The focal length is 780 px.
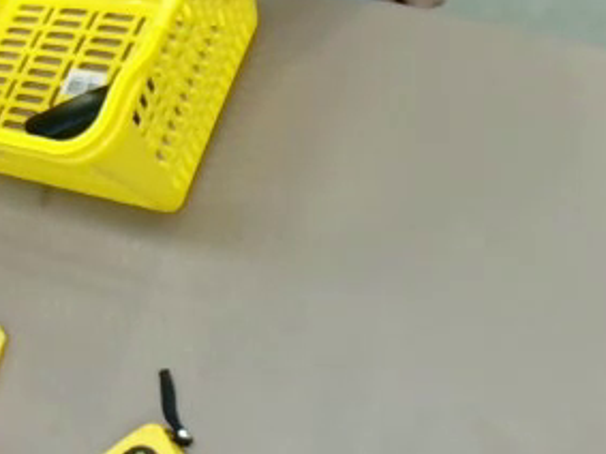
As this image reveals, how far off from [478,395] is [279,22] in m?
0.35

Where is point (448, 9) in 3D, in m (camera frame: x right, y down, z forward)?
(0.331, -0.511, 1.748)

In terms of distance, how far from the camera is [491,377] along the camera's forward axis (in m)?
0.52

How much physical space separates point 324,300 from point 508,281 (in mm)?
134

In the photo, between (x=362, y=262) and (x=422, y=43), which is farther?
(x=422, y=43)

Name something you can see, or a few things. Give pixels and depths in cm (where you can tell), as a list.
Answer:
- tan tabletop (476, 260): 55.1 cm
- basket (178, 24)

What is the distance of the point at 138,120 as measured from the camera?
18.88 inches

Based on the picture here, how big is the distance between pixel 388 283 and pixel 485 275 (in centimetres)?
7.0

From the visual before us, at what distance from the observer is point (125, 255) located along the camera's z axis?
0.61 m

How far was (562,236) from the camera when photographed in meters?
0.54

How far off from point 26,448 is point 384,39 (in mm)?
438

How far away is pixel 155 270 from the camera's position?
1.971ft

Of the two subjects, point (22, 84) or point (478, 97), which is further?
point (22, 84)

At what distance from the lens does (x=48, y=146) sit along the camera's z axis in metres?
0.43

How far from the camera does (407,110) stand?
0.60m

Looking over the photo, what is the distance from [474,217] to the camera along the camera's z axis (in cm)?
56.2

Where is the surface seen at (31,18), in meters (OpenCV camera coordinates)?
(-0.266, -0.209, 0.718)
